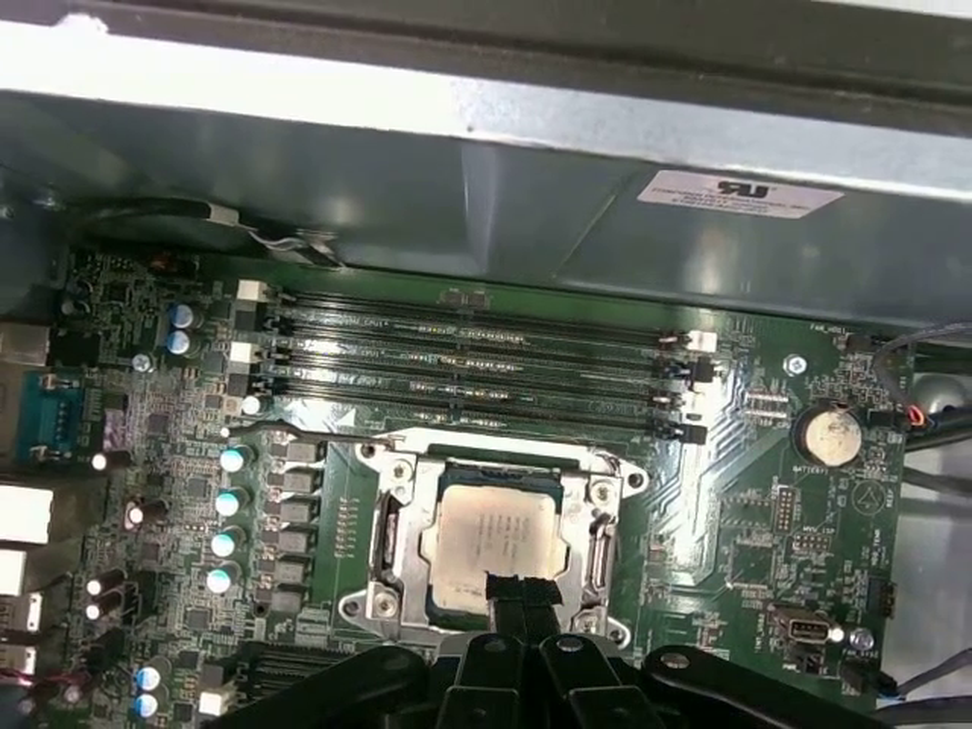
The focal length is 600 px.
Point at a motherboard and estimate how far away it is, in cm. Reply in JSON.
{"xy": [322, 447], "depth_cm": 21.4}
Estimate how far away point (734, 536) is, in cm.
21.6
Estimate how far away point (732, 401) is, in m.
0.216
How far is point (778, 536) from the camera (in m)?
0.216
